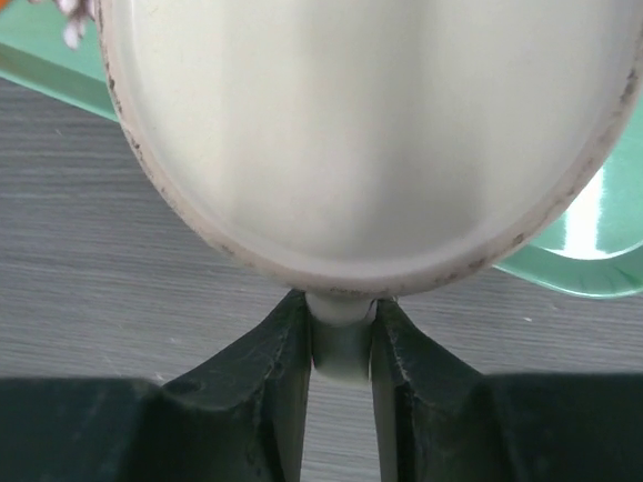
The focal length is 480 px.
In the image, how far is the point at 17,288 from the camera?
256mm

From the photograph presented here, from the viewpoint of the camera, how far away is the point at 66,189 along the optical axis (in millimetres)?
238

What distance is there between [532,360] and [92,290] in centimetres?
21.3

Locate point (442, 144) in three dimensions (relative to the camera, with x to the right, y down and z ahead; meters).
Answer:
(0.022, -0.018, 0.087)

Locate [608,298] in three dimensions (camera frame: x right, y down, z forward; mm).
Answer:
(120, 24, 193)

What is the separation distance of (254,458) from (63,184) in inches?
8.34

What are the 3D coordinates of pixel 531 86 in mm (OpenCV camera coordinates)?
(37, -27, 81)

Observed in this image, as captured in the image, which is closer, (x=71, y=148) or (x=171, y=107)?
(x=171, y=107)

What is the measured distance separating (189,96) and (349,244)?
0.143ft

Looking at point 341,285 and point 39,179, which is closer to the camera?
point 341,285

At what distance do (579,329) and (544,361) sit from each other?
0.02 meters

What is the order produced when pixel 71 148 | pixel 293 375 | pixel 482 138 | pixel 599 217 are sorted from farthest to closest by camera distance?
1. pixel 71 148
2. pixel 599 217
3. pixel 293 375
4. pixel 482 138

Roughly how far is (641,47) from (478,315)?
146 mm

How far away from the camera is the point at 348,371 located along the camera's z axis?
133mm

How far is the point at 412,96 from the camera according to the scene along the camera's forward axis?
8.7 centimetres

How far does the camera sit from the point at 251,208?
3.86 inches

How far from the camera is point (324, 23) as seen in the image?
9.0cm

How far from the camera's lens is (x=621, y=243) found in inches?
7.29

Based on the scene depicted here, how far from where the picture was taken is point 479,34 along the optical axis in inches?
3.25

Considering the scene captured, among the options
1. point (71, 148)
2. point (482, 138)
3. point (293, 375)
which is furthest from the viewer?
point (71, 148)

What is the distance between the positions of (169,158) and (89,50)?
6.00 inches

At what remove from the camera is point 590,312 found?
7.72 inches

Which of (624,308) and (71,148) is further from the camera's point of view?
(71,148)
